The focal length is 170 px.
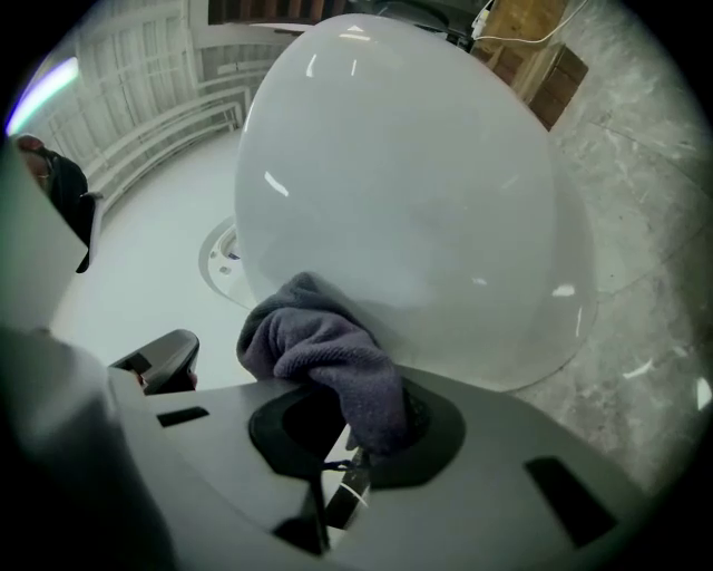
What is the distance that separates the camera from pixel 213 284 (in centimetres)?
38.9

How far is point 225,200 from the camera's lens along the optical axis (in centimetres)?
78.5

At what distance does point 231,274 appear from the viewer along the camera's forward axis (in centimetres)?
38.9

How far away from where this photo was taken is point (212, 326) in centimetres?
49.5

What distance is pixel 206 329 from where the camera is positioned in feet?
1.589

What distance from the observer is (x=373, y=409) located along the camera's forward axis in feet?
0.219

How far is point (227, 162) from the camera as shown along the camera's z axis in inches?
38.29

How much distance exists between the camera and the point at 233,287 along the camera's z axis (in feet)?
1.209

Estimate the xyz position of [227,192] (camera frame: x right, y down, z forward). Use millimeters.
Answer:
(-838, -568, 818)

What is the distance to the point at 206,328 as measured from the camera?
48.6cm
